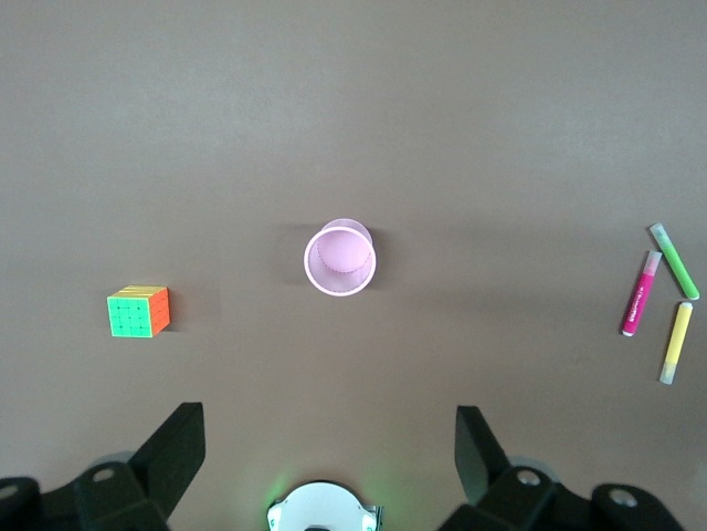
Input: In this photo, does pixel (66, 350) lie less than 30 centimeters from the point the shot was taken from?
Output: no
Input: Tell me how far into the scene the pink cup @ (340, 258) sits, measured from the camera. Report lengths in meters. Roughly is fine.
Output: approximately 0.63 meters
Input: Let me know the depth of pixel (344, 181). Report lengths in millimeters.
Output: approximately 612 millimeters
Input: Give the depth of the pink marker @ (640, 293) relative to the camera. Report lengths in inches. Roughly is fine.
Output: approximately 25 inches
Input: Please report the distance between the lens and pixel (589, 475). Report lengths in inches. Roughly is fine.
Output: approximately 28 inches
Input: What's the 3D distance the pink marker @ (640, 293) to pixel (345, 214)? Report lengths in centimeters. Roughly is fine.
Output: approximately 46 centimeters
